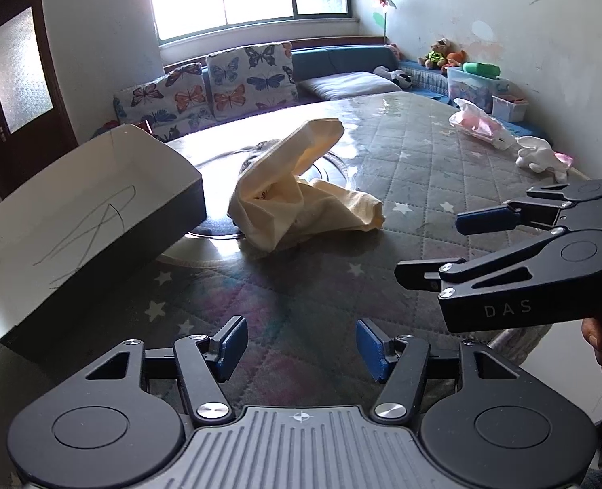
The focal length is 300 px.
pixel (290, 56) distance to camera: 1.84 m
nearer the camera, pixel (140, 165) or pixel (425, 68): pixel (140, 165)
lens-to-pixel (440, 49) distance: 1.86 m
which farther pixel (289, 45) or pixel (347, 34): pixel (347, 34)
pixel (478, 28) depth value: 1.48 m
